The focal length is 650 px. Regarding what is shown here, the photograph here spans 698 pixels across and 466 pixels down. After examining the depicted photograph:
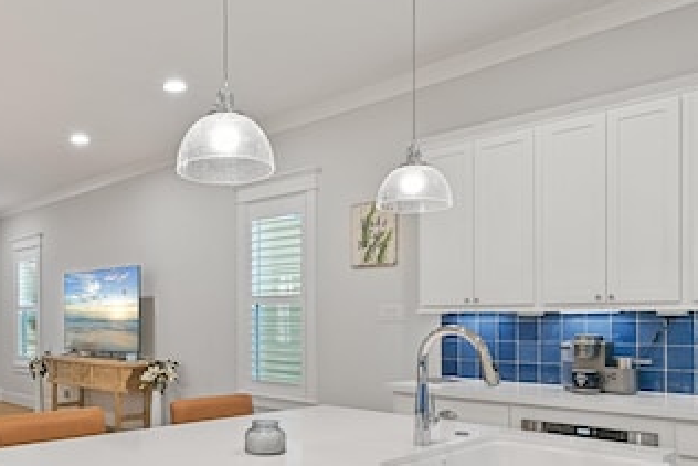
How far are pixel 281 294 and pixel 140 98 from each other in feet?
5.65

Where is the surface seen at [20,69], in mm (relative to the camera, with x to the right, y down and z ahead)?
(-1994, -1000, 3791)

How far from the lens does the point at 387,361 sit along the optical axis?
4192 millimetres

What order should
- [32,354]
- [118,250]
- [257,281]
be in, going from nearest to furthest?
[257,281] < [118,250] < [32,354]

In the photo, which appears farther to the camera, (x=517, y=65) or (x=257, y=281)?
(x=257, y=281)

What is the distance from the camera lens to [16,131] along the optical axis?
5028mm

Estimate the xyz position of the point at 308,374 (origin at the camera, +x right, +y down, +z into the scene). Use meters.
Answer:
(-0.30, 1.01, 4.58)

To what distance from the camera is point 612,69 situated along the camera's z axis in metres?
3.63

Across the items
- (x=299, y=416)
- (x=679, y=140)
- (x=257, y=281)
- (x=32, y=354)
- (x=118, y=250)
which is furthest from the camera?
(x=32, y=354)

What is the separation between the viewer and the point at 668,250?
10.6 feet

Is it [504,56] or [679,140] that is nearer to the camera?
[679,140]

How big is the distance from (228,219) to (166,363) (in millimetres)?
1450

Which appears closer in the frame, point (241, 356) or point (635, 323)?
point (635, 323)

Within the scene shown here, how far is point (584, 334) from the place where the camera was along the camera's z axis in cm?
366

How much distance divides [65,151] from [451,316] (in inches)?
148

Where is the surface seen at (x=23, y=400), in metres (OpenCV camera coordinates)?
(-4.25, 2.18, 7.72)

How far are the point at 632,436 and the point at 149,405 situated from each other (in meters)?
4.18

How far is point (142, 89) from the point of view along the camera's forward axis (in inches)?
169

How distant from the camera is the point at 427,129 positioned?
4.22 m

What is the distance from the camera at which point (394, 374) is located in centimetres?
416

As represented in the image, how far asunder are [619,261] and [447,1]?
147 cm

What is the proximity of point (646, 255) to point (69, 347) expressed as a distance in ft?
18.3

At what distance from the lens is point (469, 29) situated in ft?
12.4
